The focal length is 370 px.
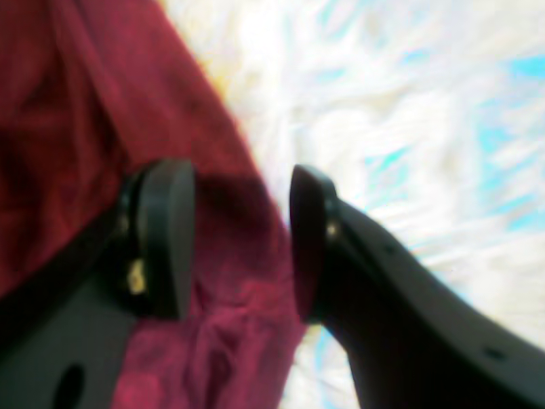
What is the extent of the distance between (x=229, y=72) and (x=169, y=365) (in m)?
0.120

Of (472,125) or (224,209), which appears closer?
(224,209)

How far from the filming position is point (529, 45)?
183 millimetres

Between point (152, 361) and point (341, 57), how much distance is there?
0.480 ft

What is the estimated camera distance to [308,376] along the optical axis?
17.4 centimetres

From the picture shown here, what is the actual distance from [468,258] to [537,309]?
54 mm

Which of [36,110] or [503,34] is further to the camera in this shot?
[503,34]

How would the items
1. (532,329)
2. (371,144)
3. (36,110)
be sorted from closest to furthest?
(36,110) → (371,144) → (532,329)

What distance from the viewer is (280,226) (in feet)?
0.470

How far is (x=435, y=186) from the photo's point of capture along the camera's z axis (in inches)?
7.02

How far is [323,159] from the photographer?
161 millimetres

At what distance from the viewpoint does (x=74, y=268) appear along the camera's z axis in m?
0.070

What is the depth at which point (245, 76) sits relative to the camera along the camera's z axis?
14.8cm

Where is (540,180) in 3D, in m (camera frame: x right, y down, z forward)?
(0.129, -0.011, 0.194)

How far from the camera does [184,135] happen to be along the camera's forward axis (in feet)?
0.436

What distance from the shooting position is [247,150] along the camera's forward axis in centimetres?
14.9

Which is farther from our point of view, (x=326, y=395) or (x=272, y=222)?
(x=326, y=395)

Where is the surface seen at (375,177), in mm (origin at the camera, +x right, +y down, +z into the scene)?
(44, -12, 169)

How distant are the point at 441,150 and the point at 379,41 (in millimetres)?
56

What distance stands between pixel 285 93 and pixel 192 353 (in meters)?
0.112

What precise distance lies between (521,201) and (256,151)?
13.5 cm

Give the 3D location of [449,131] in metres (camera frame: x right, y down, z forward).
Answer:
(0.079, -0.033, 0.177)

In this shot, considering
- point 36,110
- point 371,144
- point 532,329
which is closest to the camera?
point 36,110
